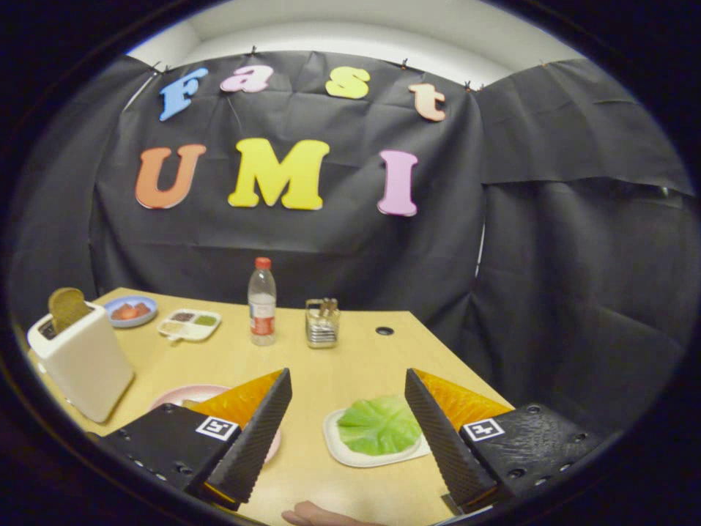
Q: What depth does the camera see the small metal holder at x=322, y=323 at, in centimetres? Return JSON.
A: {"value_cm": 54.3}
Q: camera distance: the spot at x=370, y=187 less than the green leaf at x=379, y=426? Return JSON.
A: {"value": false}
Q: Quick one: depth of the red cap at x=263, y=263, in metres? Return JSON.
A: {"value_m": 0.486}
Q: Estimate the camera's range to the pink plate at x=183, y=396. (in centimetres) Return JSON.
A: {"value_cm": 24.2}
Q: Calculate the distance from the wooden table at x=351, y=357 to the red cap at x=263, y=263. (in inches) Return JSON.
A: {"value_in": 12.3}
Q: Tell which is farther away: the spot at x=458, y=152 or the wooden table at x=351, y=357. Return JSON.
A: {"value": "spot at x=458, y=152"}
